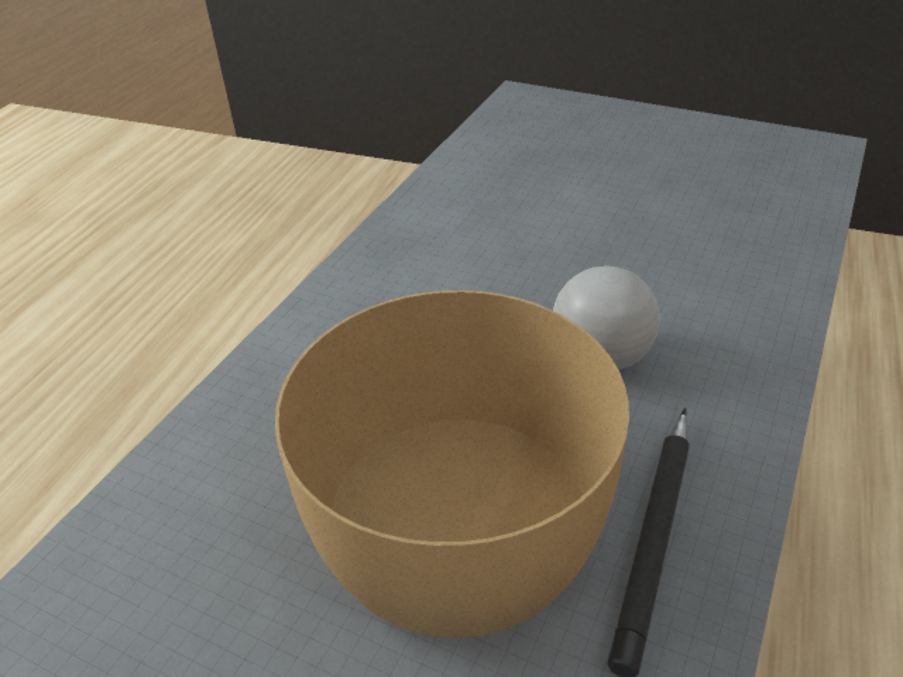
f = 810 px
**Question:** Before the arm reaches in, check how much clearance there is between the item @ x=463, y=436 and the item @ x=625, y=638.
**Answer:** approx. 18mm

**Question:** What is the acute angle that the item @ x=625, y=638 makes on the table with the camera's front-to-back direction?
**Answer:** approx. 23 degrees

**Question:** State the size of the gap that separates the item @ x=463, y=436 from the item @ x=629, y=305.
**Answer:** approx. 37mm

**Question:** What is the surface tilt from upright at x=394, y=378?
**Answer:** approx. 8 degrees

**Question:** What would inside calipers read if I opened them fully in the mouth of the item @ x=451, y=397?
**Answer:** approx. 137mm

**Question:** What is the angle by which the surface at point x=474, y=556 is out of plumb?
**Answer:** approx. 0 degrees

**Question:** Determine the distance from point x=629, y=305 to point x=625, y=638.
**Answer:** approx. 164mm

